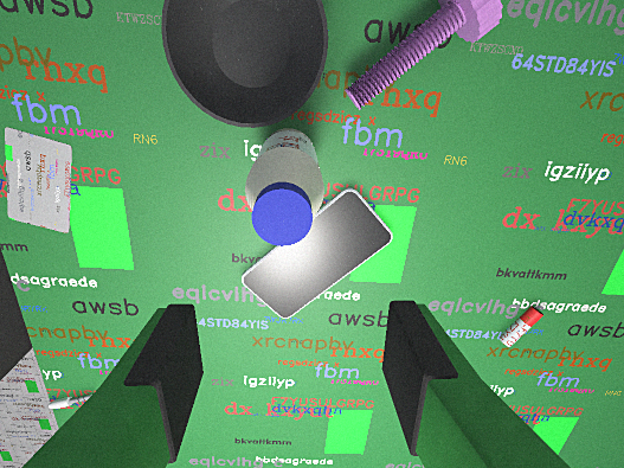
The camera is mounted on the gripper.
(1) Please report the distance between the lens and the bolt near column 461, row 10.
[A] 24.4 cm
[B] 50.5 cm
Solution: A
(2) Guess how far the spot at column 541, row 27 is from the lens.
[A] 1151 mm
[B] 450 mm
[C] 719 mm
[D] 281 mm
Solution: D
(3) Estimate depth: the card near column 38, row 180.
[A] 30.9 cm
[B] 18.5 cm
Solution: A
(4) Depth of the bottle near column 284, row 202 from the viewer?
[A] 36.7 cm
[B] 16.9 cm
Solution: B
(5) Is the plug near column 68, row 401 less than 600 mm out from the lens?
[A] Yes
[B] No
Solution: A
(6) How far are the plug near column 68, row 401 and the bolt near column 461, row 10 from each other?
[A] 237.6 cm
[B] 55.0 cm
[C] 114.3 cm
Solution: B
